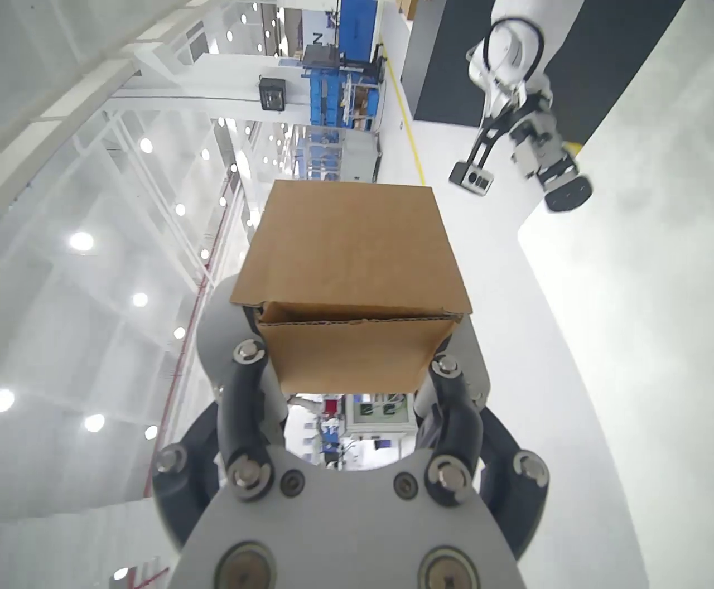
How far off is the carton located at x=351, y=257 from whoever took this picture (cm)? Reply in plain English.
The carton located at x=351, y=257 sits 10.5 centimeters from the camera.
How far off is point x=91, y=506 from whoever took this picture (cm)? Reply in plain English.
Point x=91, y=506 sits 519.6 centimeters from the camera.
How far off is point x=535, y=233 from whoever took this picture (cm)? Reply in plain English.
Point x=535, y=233 sits 68.5 centimeters from the camera.
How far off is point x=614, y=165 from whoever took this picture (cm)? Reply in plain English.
Point x=614, y=165 sits 47.6 centimeters from the camera.
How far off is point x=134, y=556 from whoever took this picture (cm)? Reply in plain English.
Point x=134, y=556 sits 561.5 centimeters from the camera.
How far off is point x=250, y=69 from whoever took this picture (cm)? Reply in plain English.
Point x=250, y=69 sits 553.0 centimeters from the camera.
